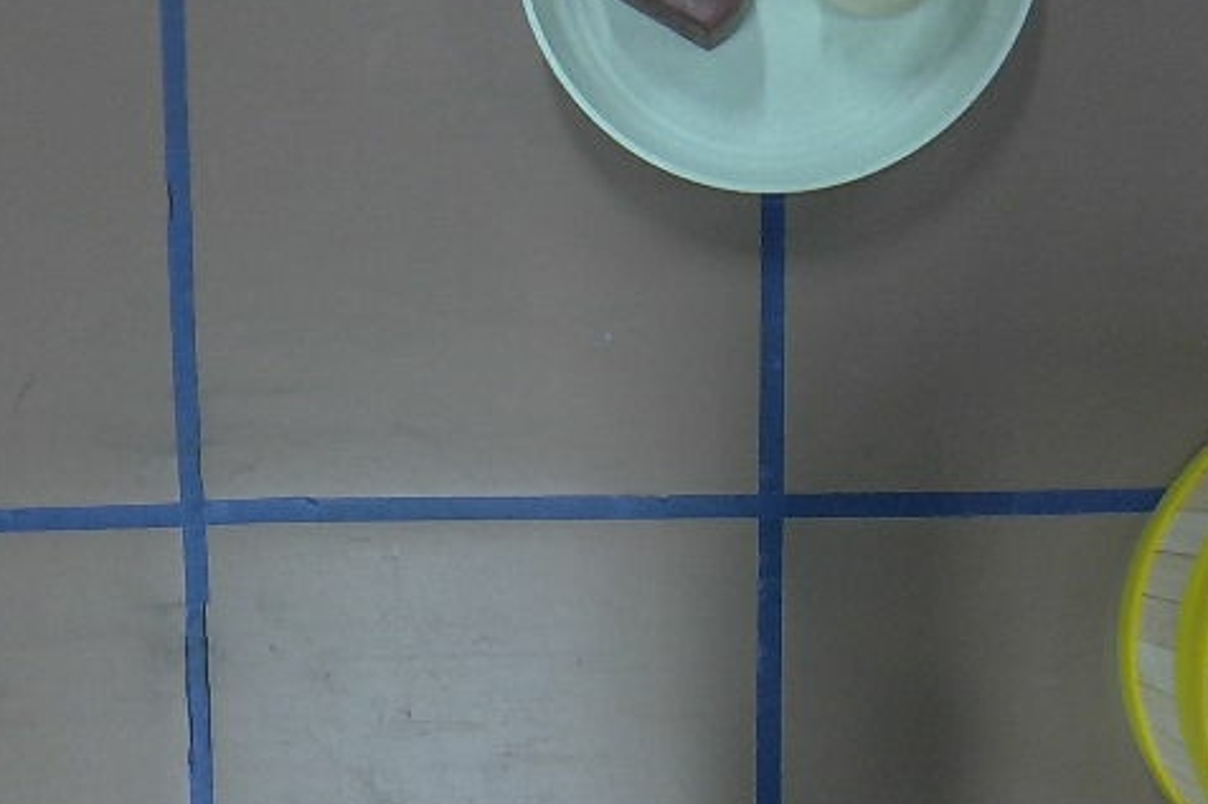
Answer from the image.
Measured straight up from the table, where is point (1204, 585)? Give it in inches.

2.7 in

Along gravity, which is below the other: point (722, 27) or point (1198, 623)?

Point (722, 27)

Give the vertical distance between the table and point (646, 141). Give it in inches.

0.7 in

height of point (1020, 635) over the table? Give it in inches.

0.0 in

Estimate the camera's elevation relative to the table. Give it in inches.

19.1 in

